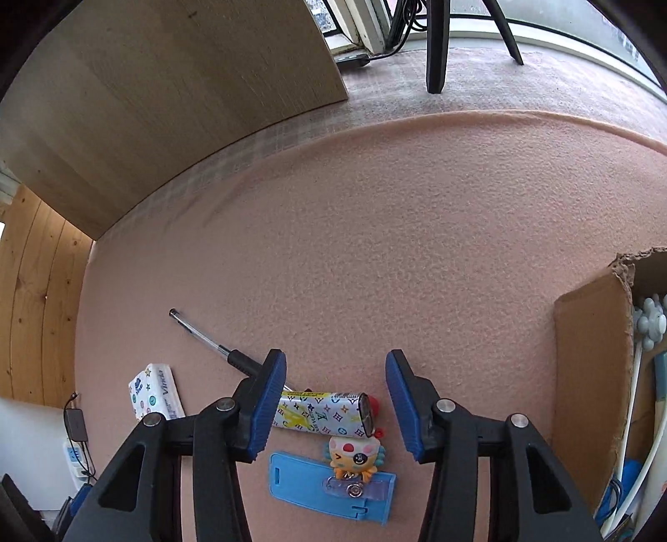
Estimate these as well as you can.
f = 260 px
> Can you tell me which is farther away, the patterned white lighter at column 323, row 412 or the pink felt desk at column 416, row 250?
pink felt desk
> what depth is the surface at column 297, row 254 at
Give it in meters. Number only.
0.161
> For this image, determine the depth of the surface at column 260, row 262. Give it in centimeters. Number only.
16.9
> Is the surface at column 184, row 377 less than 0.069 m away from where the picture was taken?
No.
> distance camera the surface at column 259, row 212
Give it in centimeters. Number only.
18.1
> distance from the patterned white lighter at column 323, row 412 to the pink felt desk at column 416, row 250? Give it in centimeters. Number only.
9.6
